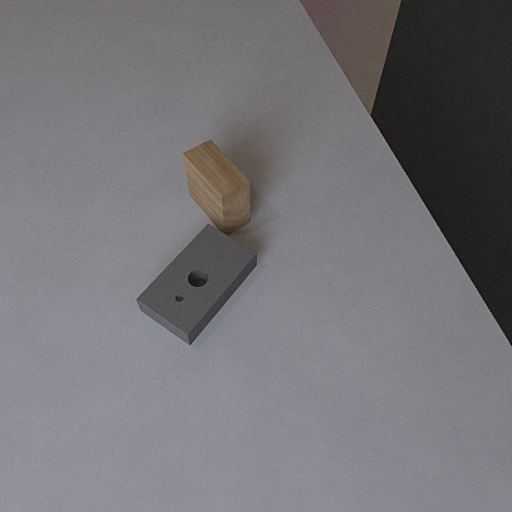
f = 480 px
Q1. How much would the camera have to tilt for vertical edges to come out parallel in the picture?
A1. 57 deg

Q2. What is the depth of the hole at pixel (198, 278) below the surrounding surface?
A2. 0.017 m

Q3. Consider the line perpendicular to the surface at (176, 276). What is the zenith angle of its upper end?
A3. 0 deg

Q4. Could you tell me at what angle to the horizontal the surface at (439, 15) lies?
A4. 90 deg

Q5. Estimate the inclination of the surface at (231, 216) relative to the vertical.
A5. 0 deg

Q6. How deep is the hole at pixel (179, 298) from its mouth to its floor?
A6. 0.004 m

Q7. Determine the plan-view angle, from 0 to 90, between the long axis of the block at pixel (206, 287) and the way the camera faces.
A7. 34 deg

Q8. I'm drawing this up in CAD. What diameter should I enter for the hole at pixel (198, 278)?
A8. 0.019 m

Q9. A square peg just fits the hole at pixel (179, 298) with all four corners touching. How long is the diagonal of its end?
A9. 0.007 m

